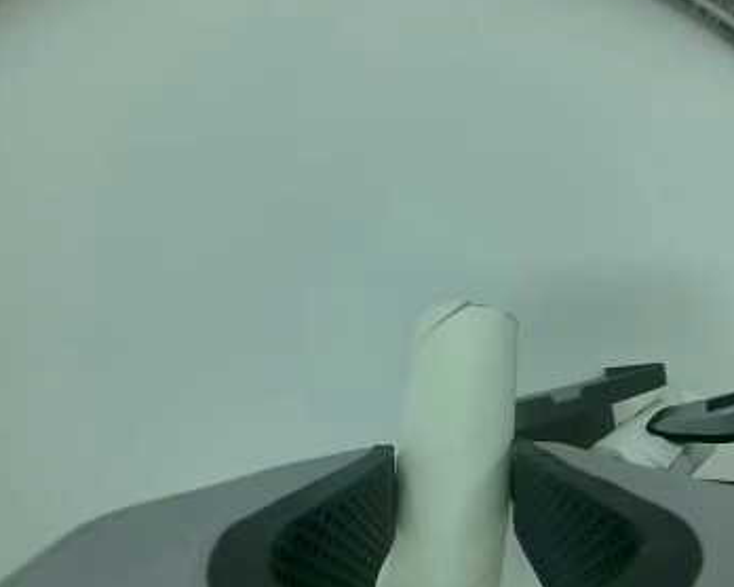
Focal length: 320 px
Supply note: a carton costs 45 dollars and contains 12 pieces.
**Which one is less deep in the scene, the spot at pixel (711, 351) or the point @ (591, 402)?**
point @ (591, 402)

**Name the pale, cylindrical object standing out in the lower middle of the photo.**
A white roll

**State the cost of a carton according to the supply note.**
A carton costs 45 dollars.

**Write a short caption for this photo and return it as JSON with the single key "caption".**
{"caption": "A gripper with dark textured pads holds a white roll above a pale surface"}

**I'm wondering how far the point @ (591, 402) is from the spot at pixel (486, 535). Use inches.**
6.4

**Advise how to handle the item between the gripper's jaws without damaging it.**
Grip gently to avoid crushing it

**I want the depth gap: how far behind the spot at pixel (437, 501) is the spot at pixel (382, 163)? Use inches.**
9.9

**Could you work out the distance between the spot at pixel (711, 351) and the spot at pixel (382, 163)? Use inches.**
21.7

